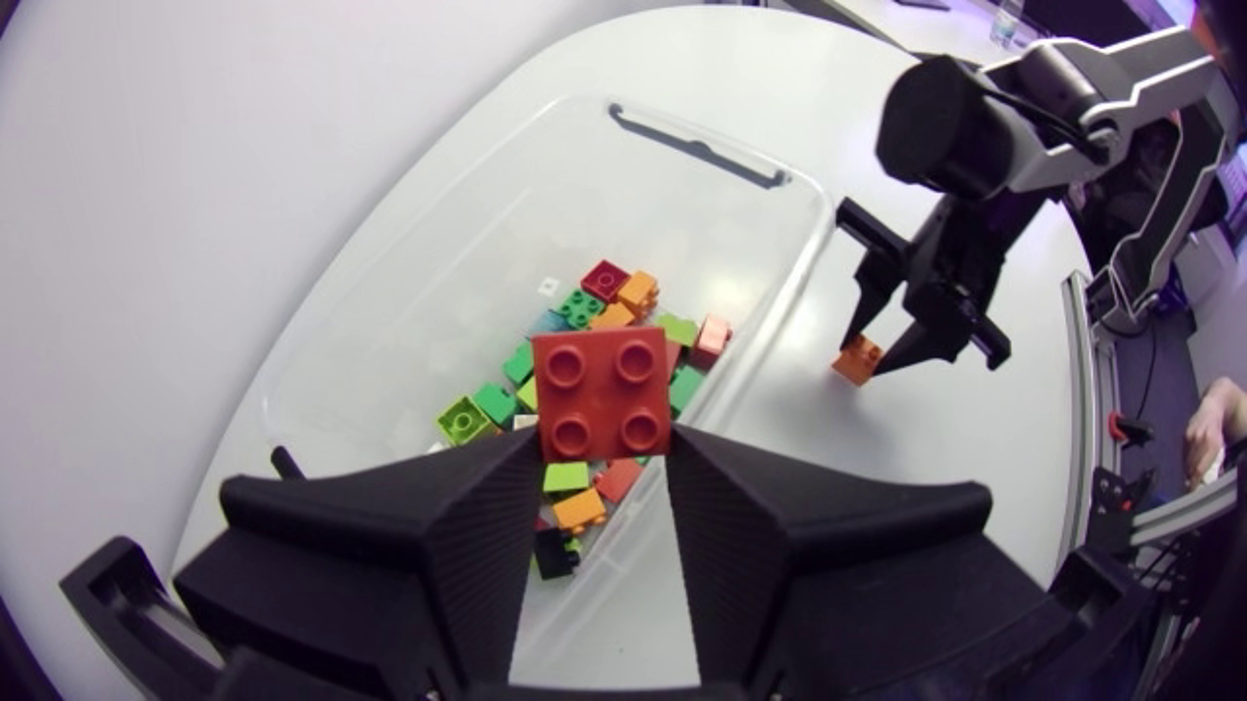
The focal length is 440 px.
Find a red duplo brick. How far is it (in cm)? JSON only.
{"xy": [599, 368], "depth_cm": 10.8}
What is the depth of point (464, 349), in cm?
29.4
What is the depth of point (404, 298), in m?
0.233
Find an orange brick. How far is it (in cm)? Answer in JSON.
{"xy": [854, 363], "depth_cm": 30.1}
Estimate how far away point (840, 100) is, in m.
0.531
